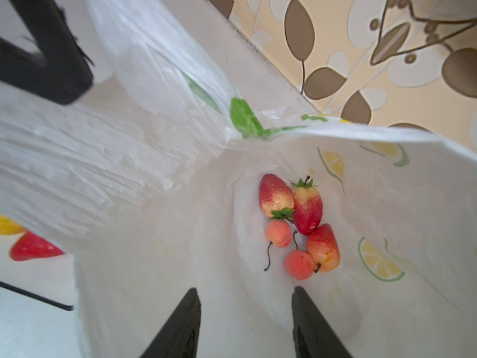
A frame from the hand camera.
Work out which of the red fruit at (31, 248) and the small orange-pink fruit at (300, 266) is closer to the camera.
The closer one is the red fruit.
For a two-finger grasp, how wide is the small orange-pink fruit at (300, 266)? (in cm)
About 3.9 cm.
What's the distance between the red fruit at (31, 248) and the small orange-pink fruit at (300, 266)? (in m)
Straight line: 0.292 m.
